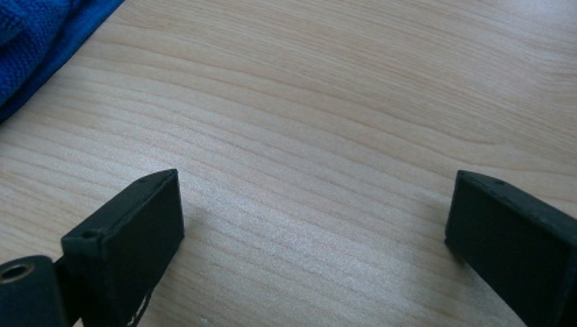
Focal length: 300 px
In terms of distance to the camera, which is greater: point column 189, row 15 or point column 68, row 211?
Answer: point column 189, row 15
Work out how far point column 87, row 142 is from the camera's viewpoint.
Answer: 11.6 centimetres
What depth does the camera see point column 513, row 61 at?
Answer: 13.5 centimetres
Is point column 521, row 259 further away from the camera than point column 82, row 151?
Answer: no
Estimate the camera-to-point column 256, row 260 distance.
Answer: 9.6 centimetres
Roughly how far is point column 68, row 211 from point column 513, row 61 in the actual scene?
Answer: 19.4 centimetres
